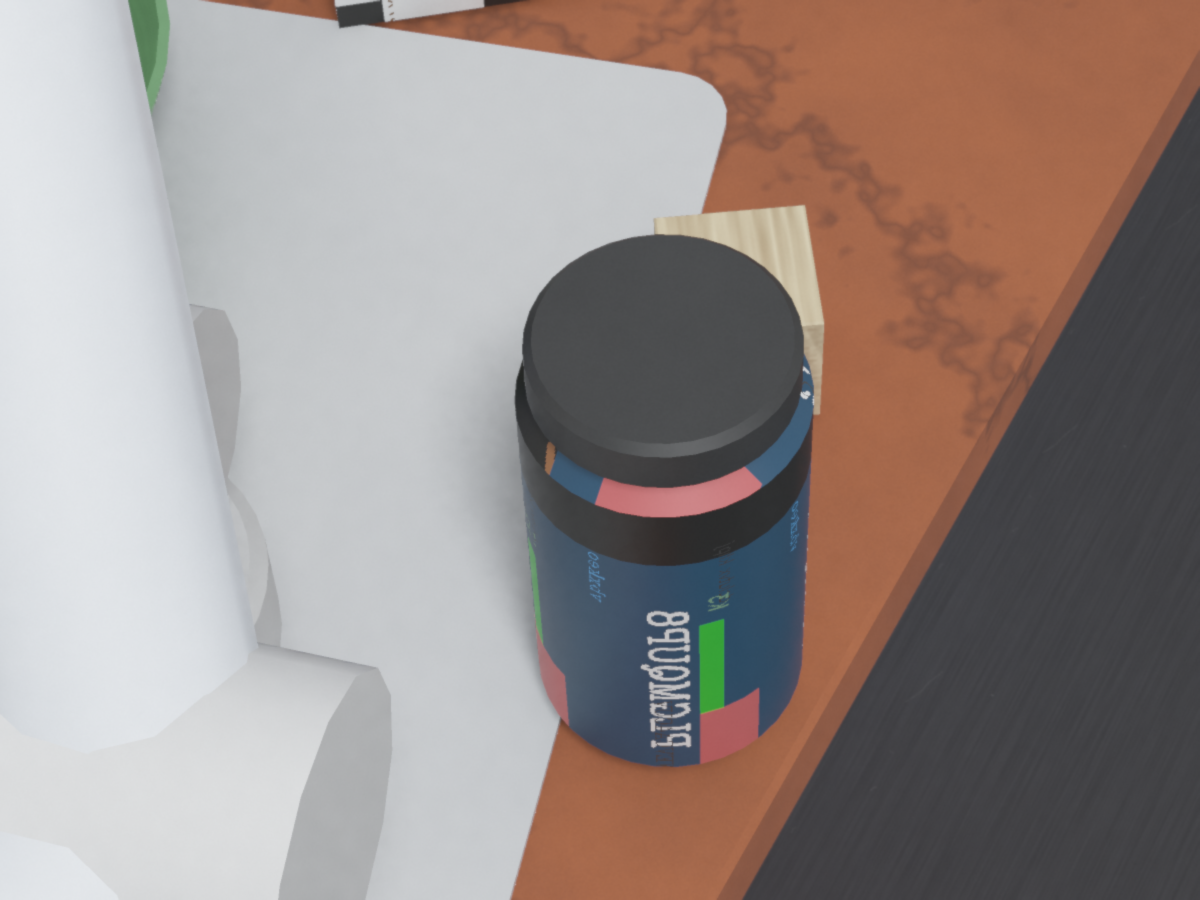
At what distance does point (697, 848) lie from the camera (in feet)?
2.280

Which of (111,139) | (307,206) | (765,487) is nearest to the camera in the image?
(111,139)

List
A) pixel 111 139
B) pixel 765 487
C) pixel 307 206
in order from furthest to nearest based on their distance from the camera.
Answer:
pixel 307 206 → pixel 765 487 → pixel 111 139

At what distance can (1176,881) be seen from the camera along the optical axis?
61.71 inches

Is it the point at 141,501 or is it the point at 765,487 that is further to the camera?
the point at 765,487

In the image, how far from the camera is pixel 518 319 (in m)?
0.788

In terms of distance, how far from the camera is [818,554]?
0.743 m

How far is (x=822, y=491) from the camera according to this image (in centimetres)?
75.4

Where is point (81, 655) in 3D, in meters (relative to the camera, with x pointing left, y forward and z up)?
(0.085, 0.479, -0.034)

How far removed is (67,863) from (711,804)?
25.0 centimetres

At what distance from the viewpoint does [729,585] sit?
25.18 inches

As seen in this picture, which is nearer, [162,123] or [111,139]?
[111,139]

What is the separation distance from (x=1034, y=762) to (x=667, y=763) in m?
0.947

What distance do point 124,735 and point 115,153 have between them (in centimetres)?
9.6

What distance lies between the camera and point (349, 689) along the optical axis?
49.5cm

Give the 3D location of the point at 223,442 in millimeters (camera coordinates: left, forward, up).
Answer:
(87, 670, 2)

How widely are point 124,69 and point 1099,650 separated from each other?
1.249m

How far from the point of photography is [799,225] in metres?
0.752

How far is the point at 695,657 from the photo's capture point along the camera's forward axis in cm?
65.9

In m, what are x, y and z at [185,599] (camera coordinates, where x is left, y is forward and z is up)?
(0.069, 0.484, -0.025)

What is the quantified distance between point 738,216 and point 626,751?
0.148 m

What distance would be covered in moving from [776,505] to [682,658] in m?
0.051
